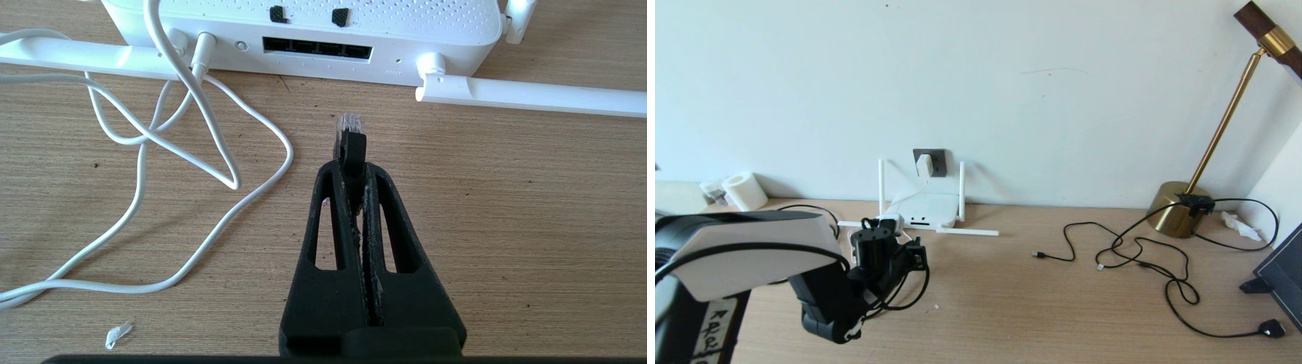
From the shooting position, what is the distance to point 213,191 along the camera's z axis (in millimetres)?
153

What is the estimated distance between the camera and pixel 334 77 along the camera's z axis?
18.2cm

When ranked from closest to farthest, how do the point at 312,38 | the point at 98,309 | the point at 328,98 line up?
the point at 98,309 < the point at 312,38 < the point at 328,98

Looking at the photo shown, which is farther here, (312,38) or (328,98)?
(328,98)

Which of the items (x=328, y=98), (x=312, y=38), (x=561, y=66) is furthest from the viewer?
(x=561, y=66)

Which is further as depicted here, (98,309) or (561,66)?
(561,66)

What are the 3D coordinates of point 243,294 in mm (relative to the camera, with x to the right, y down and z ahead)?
(-33, 44, 138)

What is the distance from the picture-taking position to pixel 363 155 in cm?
11.6

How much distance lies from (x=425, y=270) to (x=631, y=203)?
0.515ft

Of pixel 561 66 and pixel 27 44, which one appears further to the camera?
pixel 561 66

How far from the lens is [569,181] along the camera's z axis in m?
0.169

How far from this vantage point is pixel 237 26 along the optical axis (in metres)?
0.152

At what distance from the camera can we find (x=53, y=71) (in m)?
0.164

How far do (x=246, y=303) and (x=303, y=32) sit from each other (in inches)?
4.92

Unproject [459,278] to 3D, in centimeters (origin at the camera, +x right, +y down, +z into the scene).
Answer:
(6.1, 4.0, 14.6)

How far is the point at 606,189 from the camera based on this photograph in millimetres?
168

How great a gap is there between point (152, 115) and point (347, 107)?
100 mm

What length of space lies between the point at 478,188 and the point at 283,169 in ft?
0.319

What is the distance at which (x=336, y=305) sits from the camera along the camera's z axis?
0.243ft

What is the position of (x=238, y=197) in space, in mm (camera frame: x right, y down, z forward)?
(-39, 4, 153)

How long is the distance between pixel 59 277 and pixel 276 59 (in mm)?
137

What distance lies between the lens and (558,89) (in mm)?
162

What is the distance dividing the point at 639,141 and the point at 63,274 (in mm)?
294
